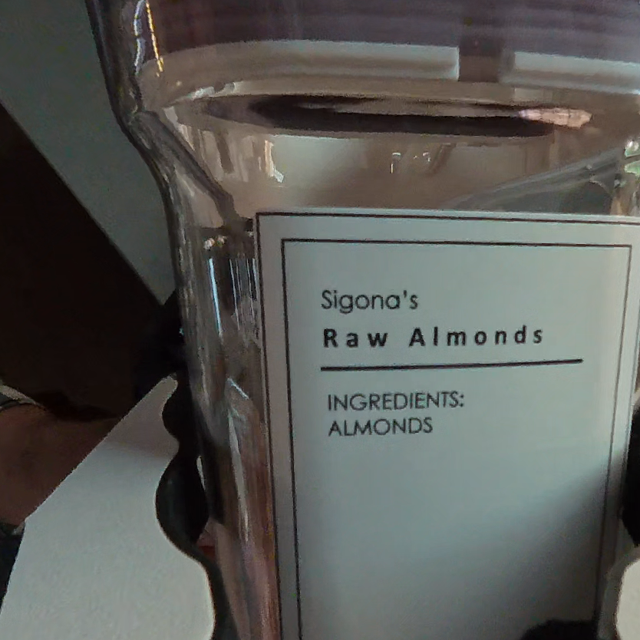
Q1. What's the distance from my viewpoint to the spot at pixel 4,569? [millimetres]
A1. ~82 mm

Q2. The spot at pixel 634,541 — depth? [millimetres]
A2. ~95 mm

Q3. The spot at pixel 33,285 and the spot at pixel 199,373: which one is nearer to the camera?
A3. The spot at pixel 199,373

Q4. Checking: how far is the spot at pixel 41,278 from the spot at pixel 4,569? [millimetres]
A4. ~1680 mm

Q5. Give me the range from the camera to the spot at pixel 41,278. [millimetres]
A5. ~1648 mm

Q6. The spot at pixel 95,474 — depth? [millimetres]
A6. ~100 mm

